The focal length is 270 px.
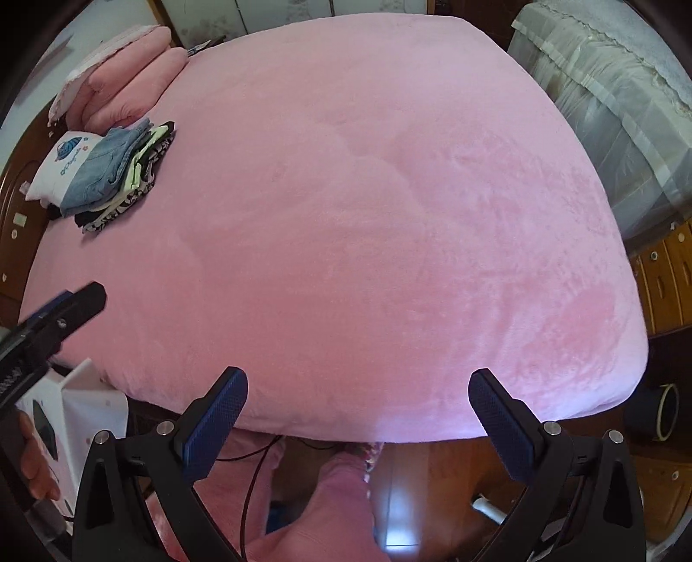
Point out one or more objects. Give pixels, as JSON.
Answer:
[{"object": "pink bed", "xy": [389, 216]}]

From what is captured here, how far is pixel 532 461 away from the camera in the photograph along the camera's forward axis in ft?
0.19

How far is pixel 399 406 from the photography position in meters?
0.29

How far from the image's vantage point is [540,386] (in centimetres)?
27.3

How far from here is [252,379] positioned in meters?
0.31

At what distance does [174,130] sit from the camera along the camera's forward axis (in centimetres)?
50.4

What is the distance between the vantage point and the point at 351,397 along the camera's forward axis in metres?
0.30

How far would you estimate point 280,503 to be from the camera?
769 mm

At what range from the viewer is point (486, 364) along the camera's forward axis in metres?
0.29
